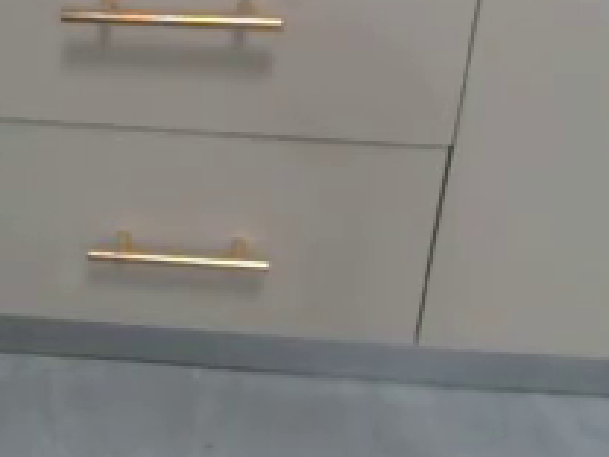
Query: Order the surface at x=86, y=221 and the surface at x=572, y=344 by distance to the camera: which is closest?
Result: surface at x=86, y=221
Query: Estimate depth: the surface at x=57, y=268. Answer in centimetres.
Result: 88.5
Query: What's the depth to the surface at x=598, y=159? Answer in centimetres.
Result: 80.3
Query: What is the distance between the camera and the surface at x=572, y=212? Answer in centimetres.
Result: 84.5
Query: Is the surface at x=589, y=420 in front of the surface at x=244, y=168, as seen from the camera?
Result: No
Query: How distant is the surface at x=244, y=168 from the surface at x=572, y=344? Answer in centimetres.
Result: 38.9
